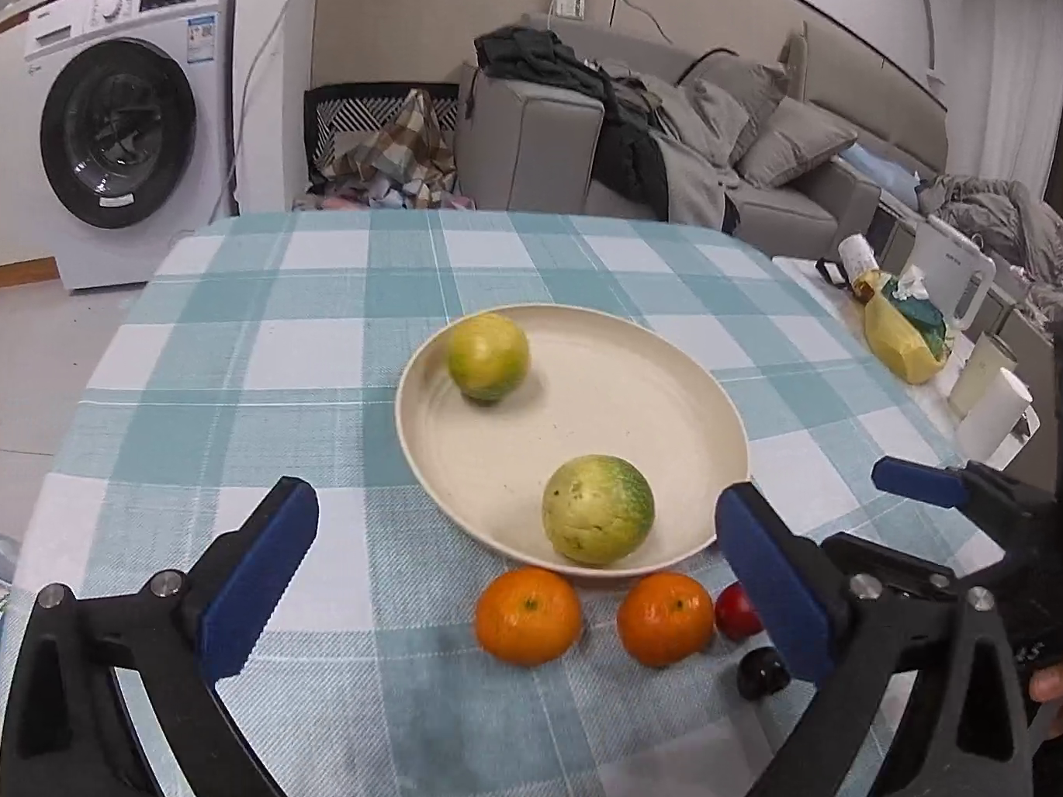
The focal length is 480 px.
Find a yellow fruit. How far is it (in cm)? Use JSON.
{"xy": [487, 352], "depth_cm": 24.7}
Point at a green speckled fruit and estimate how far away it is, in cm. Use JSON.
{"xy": [595, 503], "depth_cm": 17.9}
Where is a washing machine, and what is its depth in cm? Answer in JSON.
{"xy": [129, 156], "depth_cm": 89.6}
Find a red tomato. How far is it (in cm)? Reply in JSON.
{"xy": [737, 618], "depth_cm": 16.6}
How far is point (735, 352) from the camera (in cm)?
37.0
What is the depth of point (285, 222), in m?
0.437
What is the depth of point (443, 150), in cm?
151.7
